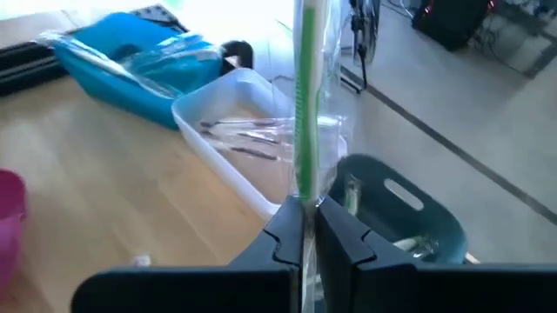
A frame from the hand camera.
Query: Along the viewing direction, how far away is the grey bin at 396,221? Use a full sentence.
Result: The grey bin at 396,221 is at a depth of 12.9 inches.
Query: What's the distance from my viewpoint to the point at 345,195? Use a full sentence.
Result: The photo places the point at 345,195 at a depth of 13.0 inches.
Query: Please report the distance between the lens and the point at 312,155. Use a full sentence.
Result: The distance from the camera to the point at 312,155 is 3.9 inches.
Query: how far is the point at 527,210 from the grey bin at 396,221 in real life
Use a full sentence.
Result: distance from the grey bin at 396,221 to the point at 527,210 is roughly 65.9 inches
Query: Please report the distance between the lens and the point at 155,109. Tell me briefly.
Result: The point at 155,109 is at a depth of 14.1 inches.
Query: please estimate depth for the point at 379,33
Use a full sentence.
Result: The z-distance from the camera to the point at 379,33 is 93.0 inches.
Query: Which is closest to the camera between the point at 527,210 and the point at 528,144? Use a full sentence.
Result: Comparing the point at 527,210 and the point at 528,144, the smaller distance from the camera belongs to the point at 527,210.
